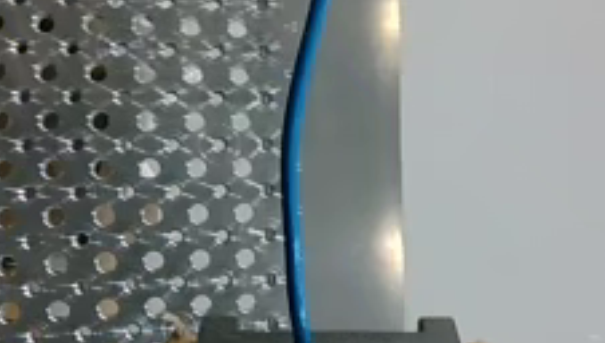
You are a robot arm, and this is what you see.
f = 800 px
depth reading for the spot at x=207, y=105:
13.9in
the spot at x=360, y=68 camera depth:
14.3in
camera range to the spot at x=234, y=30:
14.1in
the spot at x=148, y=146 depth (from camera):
13.7in
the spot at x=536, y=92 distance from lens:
15.0in
